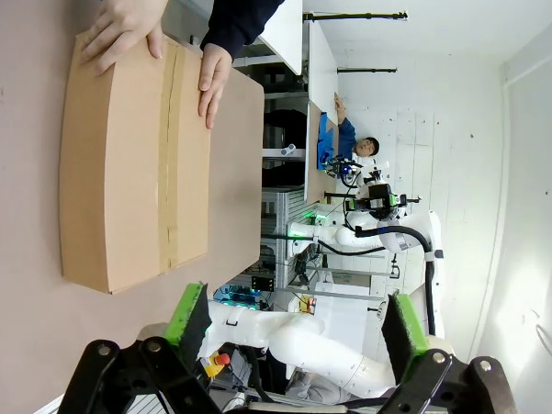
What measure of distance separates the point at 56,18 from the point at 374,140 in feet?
9.760

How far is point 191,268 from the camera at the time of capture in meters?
0.738

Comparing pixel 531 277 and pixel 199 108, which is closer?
pixel 199 108

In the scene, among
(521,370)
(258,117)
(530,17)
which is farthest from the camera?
(521,370)

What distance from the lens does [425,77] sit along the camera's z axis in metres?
2.839

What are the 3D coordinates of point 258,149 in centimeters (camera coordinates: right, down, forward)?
(-5.6, -18.8, 107.0)

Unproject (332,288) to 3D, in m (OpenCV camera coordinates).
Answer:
(0.395, 0.564, 2.235)

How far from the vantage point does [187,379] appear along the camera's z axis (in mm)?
80

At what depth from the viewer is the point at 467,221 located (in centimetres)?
291.3

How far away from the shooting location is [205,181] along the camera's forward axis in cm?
58.5

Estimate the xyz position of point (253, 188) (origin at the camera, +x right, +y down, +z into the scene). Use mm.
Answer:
(-72, -58, 1045)

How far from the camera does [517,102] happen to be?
95.15 inches

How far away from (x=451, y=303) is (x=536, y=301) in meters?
1.089

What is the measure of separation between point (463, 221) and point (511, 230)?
50.9cm

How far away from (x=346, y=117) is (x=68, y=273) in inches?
120.89

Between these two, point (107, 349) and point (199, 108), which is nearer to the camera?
point (107, 349)

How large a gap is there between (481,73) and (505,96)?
0.328 m

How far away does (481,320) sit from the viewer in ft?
9.712

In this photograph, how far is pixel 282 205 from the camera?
6.200ft

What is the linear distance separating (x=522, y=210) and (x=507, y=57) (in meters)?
1.433

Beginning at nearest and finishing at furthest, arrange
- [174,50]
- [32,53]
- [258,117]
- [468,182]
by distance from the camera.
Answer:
1. [32,53]
2. [174,50]
3. [258,117]
4. [468,182]

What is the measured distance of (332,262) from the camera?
2990 mm

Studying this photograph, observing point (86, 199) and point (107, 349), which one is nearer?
point (107, 349)
